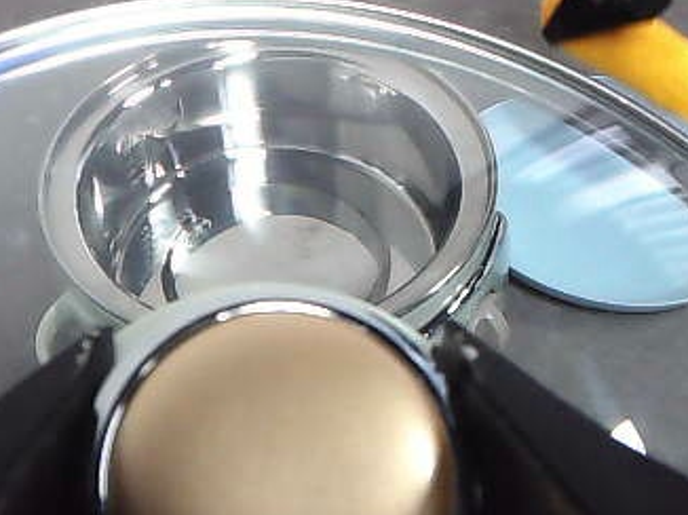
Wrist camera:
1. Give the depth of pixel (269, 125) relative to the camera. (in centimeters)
roughly 19.7 cm
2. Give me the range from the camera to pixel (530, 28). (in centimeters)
roughly 76.3 cm
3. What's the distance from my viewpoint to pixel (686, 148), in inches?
roughly 7.8 in
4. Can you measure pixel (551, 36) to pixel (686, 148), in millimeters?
roughly 449 mm
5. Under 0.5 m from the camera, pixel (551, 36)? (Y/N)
N
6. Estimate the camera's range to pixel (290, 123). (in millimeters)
roughly 198 mm
